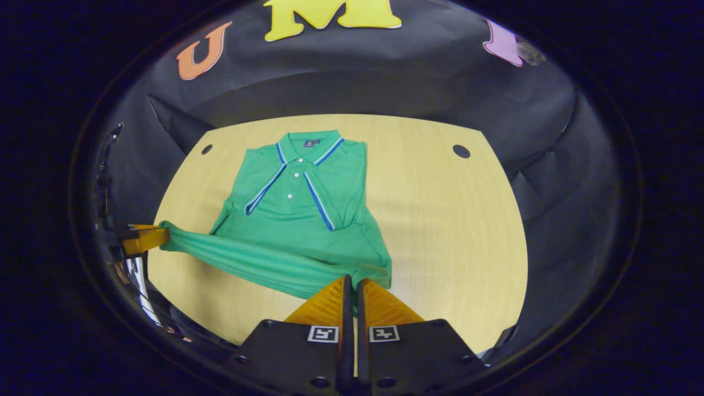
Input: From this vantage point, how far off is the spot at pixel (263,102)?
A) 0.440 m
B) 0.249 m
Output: A)
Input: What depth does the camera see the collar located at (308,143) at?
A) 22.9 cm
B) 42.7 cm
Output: B)
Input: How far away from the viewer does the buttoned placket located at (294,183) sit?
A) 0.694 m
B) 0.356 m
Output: B)
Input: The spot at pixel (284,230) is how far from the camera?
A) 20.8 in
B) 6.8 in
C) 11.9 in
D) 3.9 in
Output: C)
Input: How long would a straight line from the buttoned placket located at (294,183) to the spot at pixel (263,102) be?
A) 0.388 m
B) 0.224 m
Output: A)
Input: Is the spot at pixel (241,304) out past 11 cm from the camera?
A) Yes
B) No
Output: A)
